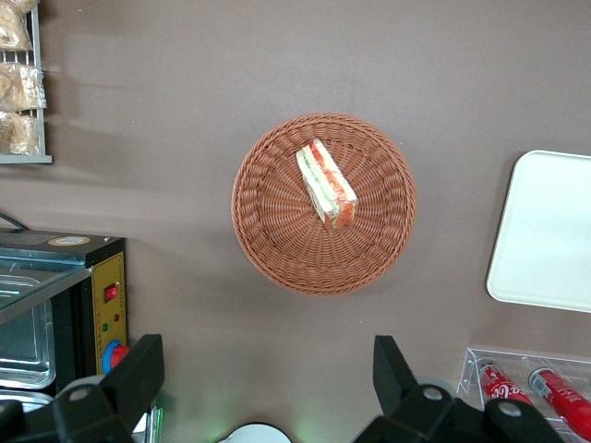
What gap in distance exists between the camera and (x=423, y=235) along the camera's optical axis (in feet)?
2.06

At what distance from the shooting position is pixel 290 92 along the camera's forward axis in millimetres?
591

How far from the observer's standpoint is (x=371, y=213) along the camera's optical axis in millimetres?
614

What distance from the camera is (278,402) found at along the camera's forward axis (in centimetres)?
70.8

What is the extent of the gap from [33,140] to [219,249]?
0.36 metres

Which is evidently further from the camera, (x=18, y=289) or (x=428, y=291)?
(x=428, y=291)

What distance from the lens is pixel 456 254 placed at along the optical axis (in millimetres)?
631

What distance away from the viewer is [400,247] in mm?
578

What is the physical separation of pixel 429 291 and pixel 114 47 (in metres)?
0.69

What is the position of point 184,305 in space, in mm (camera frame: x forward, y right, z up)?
(677, -215, -151)

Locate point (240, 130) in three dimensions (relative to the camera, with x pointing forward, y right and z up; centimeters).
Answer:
(60.8, -9.7, 16.3)

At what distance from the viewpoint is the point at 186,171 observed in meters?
0.63

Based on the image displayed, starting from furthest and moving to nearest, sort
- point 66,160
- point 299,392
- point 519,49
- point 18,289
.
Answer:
point 299,392 → point 66,160 → point 519,49 → point 18,289

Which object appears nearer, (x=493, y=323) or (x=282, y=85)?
(x=282, y=85)

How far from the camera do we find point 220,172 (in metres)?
0.62

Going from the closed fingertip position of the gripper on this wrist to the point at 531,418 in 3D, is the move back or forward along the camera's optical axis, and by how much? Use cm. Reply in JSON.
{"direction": "back", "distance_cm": 7.1}

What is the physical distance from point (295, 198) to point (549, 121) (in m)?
0.43

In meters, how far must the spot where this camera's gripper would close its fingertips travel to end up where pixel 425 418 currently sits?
0.08

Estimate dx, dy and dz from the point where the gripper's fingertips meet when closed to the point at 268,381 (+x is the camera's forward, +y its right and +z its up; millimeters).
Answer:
(536, -46, -252)

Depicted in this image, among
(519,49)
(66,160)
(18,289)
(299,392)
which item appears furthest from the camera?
(299,392)

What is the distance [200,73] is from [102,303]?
0.41 m

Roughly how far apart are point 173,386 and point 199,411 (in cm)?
7.4

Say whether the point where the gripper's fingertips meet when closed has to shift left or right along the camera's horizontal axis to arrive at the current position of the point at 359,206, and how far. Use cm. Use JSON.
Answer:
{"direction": "right", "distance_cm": 11.7}

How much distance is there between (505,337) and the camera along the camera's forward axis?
65.6 centimetres

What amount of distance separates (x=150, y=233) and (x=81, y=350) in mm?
215

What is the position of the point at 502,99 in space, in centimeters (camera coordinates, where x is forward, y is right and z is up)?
(57.6, 33.2, 20.6)

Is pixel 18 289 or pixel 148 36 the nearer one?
pixel 18 289
